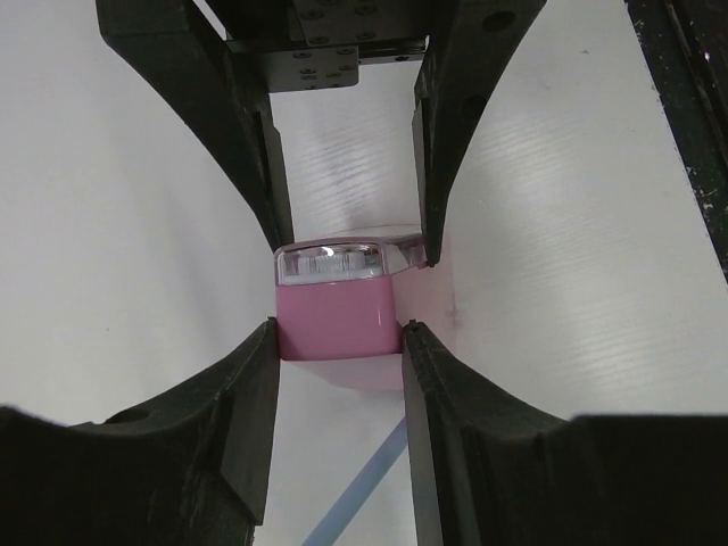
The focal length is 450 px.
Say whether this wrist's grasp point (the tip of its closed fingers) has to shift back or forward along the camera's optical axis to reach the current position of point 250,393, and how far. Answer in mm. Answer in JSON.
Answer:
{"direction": "back", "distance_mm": 46}

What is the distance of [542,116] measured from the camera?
322 mm

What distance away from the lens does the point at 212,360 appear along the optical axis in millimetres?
351

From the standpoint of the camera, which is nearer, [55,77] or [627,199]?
[627,199]

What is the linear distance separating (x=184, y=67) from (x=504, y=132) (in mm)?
262

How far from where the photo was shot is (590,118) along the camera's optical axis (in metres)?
0.316

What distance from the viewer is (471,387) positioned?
0.294ft

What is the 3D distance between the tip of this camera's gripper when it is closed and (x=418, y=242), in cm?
6.1

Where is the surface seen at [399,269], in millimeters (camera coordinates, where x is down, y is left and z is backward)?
(-3, -11, -150)

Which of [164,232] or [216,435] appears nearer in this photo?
[216,435]

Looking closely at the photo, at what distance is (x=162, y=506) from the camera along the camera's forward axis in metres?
0.061

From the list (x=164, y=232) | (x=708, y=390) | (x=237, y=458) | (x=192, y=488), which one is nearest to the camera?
(x=192, y=488)

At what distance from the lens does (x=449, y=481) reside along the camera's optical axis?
0.077 metres

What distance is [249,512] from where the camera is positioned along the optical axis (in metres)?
0.101

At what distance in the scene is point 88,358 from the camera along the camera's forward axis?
367 millimetres

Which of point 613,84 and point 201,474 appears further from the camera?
point 613,84

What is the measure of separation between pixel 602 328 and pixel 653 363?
0.133 feet

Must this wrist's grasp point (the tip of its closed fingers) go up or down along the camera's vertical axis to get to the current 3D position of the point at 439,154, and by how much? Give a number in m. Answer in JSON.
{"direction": "up", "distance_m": 0.062}

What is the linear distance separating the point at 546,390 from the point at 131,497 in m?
0.304

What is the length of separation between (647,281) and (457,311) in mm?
131

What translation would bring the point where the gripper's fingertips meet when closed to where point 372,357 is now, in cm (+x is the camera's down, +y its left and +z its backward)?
(0.8, -0.8, -0.3)

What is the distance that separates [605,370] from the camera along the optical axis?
0.306 meters

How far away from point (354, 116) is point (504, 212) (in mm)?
136

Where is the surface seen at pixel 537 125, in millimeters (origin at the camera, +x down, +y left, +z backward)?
(-111, -124, -322)

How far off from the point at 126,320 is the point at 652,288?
40.0 centimetres

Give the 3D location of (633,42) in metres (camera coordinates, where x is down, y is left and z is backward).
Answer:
(-0.168, -0.190, -0.314)

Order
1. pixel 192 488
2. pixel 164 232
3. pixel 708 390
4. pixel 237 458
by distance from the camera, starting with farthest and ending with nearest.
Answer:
pixel 164 232 → pixel 708 390 → pixel 237 458 → pixel 192 488
